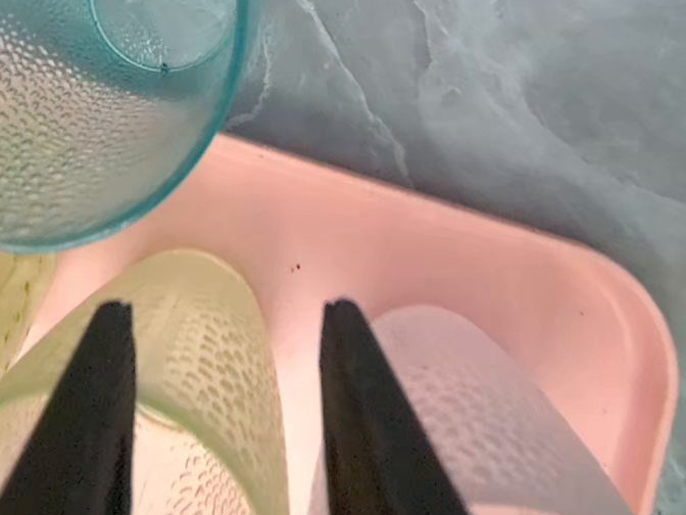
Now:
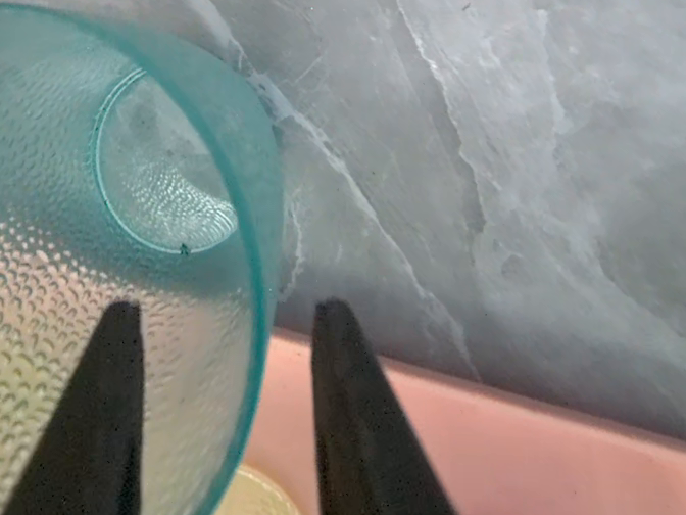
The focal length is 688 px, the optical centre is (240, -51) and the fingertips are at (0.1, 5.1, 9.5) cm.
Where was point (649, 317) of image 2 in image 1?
[562, 145]
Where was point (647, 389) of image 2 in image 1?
[554, 204]
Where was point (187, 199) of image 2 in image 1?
[169, 28]
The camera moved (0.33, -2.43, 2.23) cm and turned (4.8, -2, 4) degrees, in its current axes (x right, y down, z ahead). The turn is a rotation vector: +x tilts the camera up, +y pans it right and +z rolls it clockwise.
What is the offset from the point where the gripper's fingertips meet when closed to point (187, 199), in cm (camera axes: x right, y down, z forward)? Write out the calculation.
Match in image 1: (169, 28)
Lens distortion: small, but non-square pixels can throw off triangulation
Depth ≈ 20.3 cm
Right of the camera ≈ -1.6 cm
Down from the camera ≈ 6.9 cm
Offset = (right, down, depth) - fingertips = (-1.6, 6.9, 20.3) - (0.1, 5.1, 9.5) = (-1.7, 1.8, 10.8) cm
Between the fingers? no
